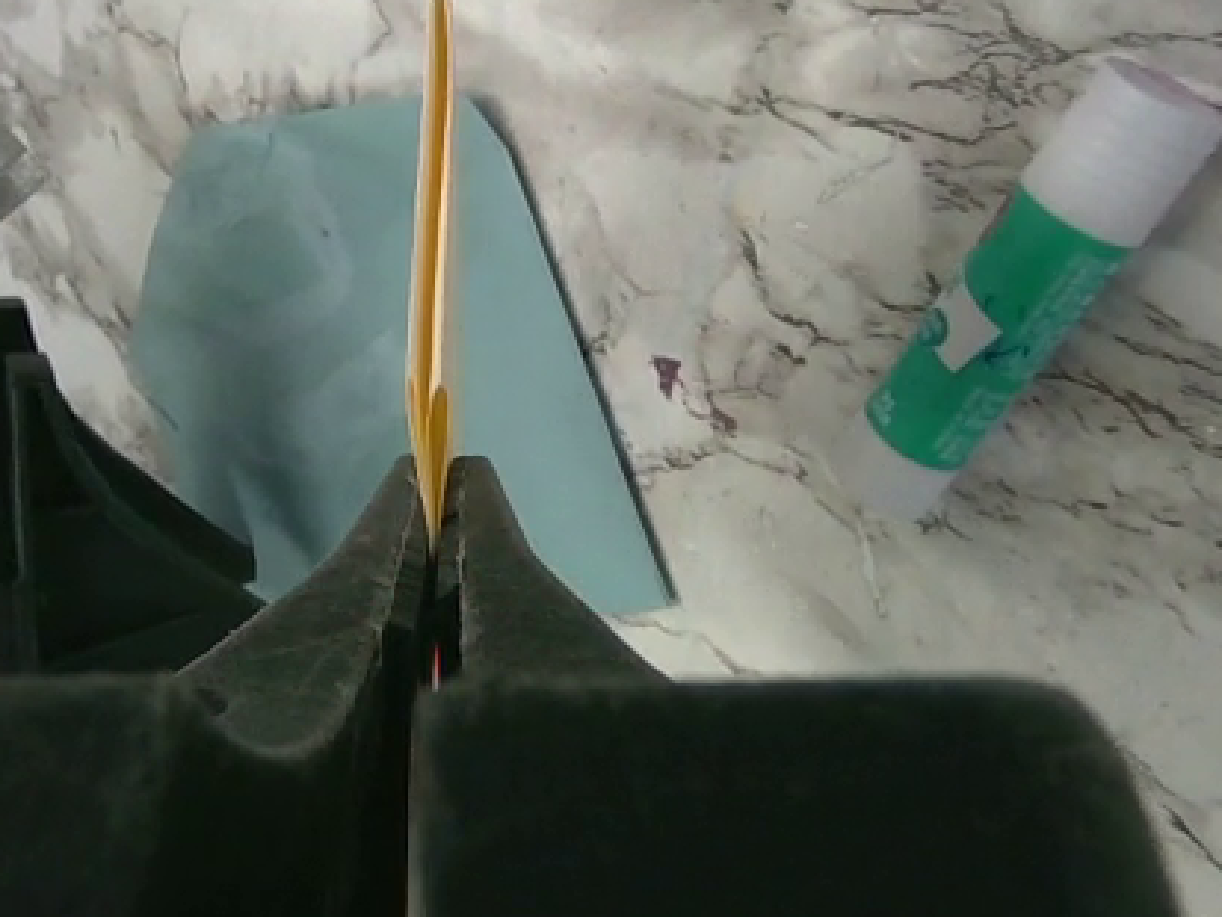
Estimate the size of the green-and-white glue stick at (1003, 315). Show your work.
Real size ≈ 8.2 cm
Edges: (865, 505), (1176, 81)
Size in the image = √((1176 - 865)² + (505 - 81)²) = 526 px
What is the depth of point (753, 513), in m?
0.24
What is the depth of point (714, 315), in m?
0.24
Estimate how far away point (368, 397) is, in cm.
33.3
